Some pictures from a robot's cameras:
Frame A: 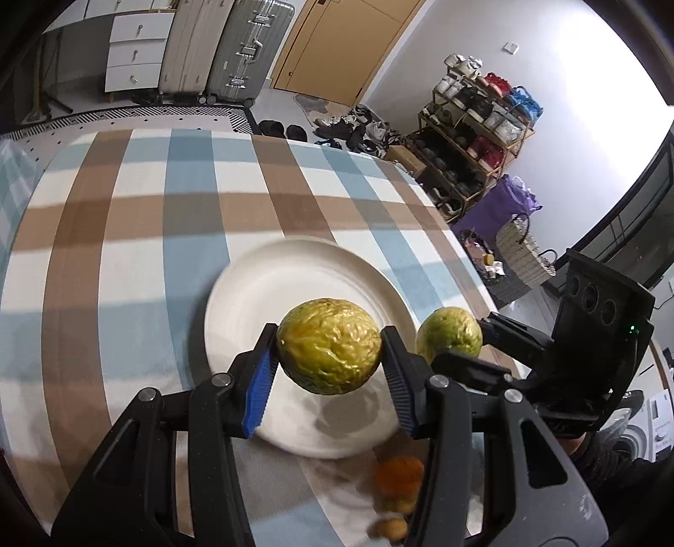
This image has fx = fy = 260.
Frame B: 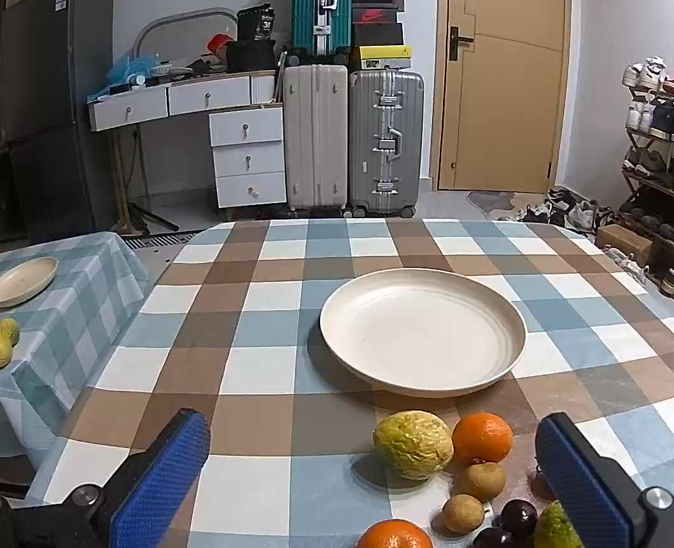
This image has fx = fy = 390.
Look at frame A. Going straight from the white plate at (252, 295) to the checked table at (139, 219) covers fifteen centimetres.
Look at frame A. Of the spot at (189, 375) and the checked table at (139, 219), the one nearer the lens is the spot at (189, 375).
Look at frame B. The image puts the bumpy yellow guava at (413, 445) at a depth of twenty-two centimetres.
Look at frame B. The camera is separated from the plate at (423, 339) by thirty-seven centimetres.
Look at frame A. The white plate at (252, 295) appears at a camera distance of twenty-two centimetres.
